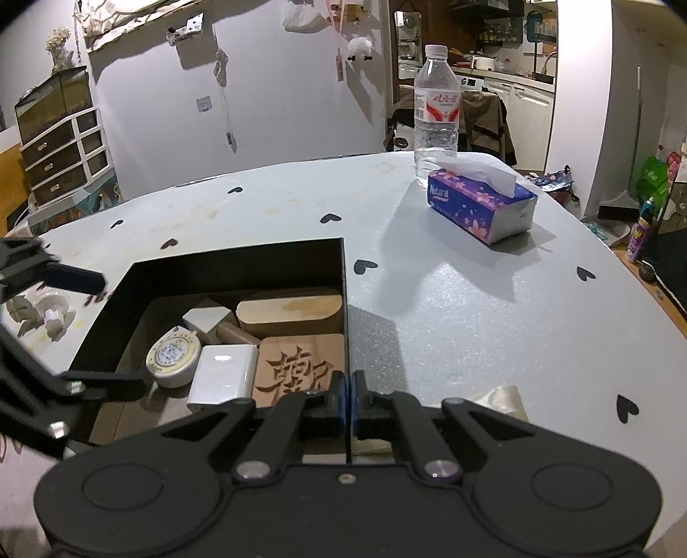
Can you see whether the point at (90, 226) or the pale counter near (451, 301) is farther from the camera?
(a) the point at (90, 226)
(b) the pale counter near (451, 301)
(a)
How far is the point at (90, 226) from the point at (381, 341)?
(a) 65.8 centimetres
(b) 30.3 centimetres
(a)
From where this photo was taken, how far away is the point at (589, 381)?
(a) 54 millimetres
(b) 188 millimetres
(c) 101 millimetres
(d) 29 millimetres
(b)
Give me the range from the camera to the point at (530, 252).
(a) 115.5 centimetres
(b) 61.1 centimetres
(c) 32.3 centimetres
(c)
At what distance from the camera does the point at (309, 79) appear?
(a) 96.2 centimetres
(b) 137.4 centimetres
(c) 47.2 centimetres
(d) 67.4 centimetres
(a)
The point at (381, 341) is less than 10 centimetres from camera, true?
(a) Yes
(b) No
(b)
